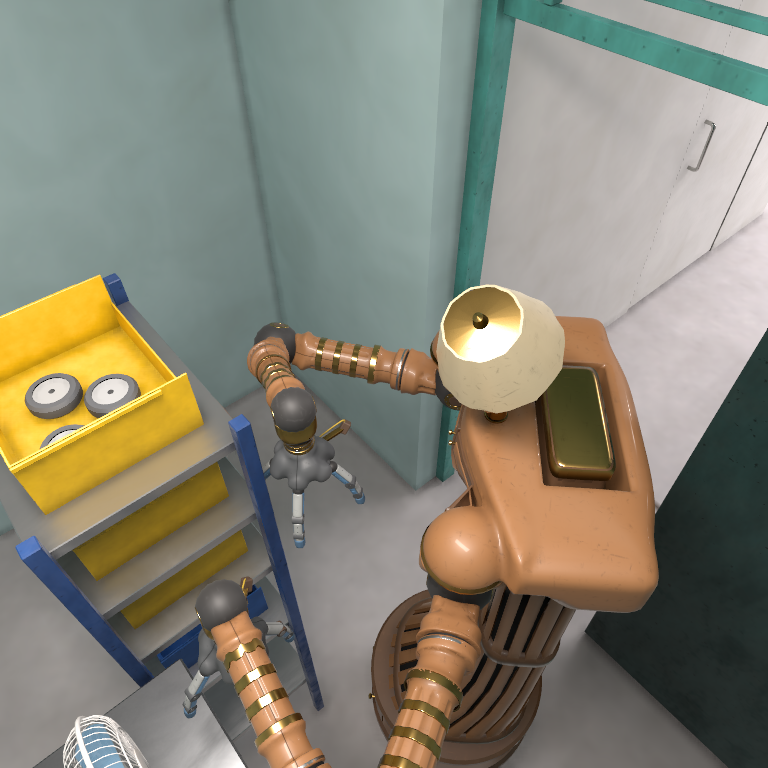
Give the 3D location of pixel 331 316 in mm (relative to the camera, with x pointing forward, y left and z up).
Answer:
(2782, 232, 298)

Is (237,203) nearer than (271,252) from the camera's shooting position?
Yes

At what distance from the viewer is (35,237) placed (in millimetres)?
2205

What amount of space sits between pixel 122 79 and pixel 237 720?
2.157m

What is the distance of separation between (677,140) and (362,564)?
8.003ft

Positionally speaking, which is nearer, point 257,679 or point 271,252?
point 257,679

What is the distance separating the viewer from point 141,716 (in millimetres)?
1303

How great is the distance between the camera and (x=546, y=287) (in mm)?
2934

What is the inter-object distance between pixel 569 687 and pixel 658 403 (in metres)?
1.615

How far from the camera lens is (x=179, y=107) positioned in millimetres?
2277

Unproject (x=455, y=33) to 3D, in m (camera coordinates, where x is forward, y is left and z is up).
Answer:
(1.542, -0.175, 0.859)

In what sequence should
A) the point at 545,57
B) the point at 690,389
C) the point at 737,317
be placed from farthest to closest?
the point at 737,317, the point at 690,389, the point at 545,57

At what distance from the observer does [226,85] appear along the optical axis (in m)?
2.346

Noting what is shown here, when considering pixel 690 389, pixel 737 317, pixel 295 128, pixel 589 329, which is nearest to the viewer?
pixel 589 329

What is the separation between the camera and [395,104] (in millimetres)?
1769

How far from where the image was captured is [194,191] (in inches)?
98.85

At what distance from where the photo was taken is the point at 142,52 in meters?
2.090

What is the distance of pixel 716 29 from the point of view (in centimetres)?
259.8

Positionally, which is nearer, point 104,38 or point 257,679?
point 257,679

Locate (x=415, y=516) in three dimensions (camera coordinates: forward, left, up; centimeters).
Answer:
(291.7, -14.6, -61.4)

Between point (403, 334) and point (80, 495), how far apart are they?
1.468m

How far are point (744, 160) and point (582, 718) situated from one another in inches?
126.89

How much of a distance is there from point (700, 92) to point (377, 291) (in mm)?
1800
